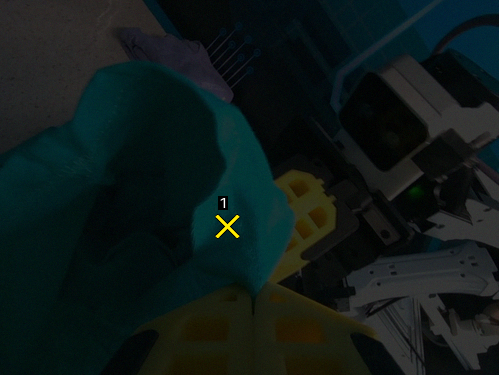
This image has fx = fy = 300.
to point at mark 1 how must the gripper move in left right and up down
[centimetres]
0.8 left, 1.9 up
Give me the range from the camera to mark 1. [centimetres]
9.4
